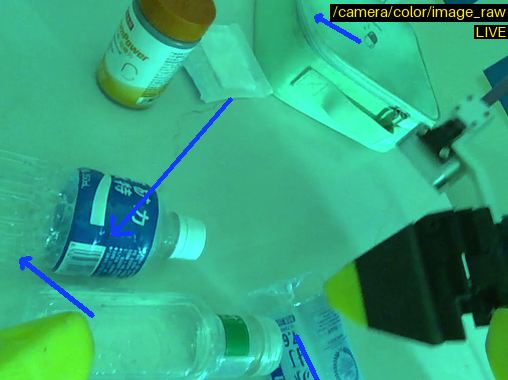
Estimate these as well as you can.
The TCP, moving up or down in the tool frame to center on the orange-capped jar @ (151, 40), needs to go 4.4 cm up.
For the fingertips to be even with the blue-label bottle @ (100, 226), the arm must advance 11.3 cm.
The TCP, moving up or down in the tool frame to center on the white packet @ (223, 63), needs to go 0.6 cm up.
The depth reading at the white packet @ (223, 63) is 42.6 cm.
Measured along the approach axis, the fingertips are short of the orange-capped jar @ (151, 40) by 21.7 cm.
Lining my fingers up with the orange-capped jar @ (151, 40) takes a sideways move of 9.3 cm left.
